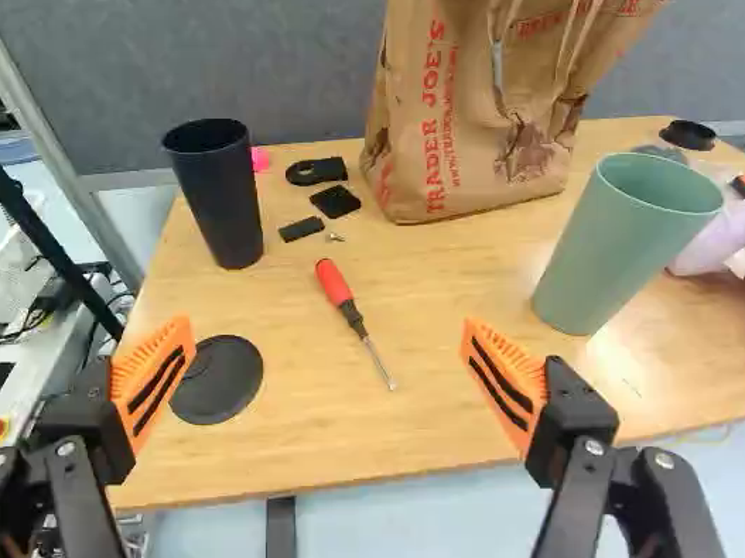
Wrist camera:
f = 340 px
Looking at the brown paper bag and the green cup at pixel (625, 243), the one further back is the brown paper bag.
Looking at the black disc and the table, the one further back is the black disc.
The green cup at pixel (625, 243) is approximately 3.5 in in width.
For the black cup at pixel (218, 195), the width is 3.0 in.
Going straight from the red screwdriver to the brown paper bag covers 11.8 in.
